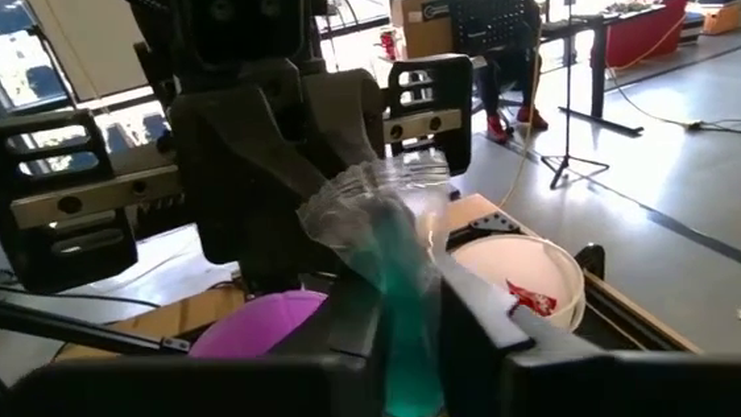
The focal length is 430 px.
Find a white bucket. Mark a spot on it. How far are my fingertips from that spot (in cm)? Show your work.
Where the fingertips would meet: at (411, 267), depth ≈ 10.9 cm
White bucket: at (521, 259), depth ≈ 50.7 cm
Forward = object depth - fingertip depth = 50.7 - 10.9 = 39.8 cm
Right of the fingertips ≈ 16.9 cm
Down from the fingertips ≈ 5.8 cm
Straight-line distance = sqrt(forward^2 + right^2 + down^2) = sqrt(39.8^2 + 16.9^2 + 5.8^2) = 43.6 cm
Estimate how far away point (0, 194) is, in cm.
13.4
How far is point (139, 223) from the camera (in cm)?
15.7
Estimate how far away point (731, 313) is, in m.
1.519
